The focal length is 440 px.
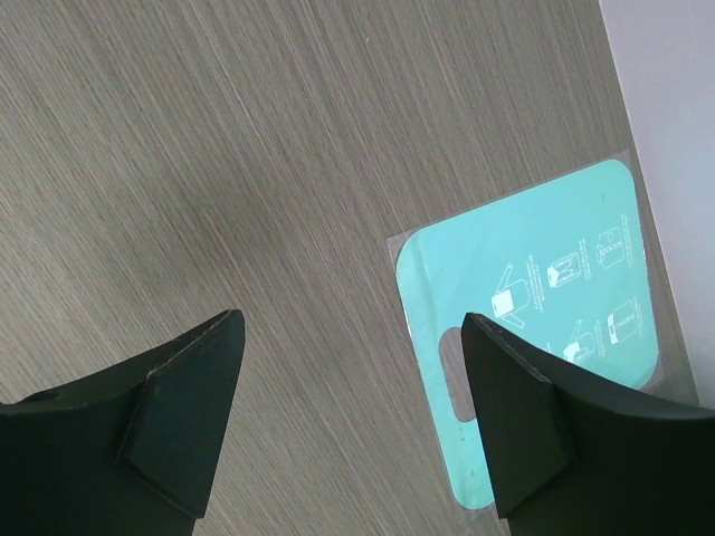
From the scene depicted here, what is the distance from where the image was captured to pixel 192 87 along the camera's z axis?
254 mm

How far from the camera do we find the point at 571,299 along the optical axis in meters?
0.414

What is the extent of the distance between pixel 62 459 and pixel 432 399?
1.026ft

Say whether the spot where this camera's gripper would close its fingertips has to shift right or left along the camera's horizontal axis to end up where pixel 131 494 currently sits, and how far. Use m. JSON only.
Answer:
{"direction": "left", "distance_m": 0.038}

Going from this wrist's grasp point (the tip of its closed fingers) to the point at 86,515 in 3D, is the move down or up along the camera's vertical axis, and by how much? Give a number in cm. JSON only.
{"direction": "down", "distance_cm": 2.1}

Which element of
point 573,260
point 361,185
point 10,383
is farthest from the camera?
point 573,260

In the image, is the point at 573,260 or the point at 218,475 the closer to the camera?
the point at 218,475

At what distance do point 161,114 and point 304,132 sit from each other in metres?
0.086

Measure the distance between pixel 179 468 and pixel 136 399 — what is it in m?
0.028

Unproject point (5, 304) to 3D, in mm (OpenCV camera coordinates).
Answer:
(-179, 19, 219)

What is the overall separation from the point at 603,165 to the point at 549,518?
0.427 m

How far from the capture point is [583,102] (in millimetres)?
410

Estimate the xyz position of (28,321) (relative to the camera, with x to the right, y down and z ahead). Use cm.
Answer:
(-17.1, 2.8, 22.4)

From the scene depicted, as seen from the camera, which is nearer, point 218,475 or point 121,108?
point 121,108

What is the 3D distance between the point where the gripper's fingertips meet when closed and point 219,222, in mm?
149

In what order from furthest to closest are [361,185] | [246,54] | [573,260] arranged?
[573,260] > [361,185] > [246,54]

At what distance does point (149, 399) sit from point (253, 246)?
198 mm

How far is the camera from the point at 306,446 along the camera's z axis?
0.299 meters

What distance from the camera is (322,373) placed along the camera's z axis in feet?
0.989

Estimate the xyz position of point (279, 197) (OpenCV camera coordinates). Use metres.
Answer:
(-0.051, -0.045, 0.281)

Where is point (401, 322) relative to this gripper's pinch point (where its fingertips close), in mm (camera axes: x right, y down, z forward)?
(35, 23, 179)

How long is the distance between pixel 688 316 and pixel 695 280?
0.050 metres

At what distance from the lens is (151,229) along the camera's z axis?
248 millimetres

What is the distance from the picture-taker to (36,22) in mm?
219

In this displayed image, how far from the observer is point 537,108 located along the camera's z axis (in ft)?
1.256

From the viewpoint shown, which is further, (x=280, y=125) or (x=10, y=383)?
(x=280, y=125)

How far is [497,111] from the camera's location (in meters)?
0.362
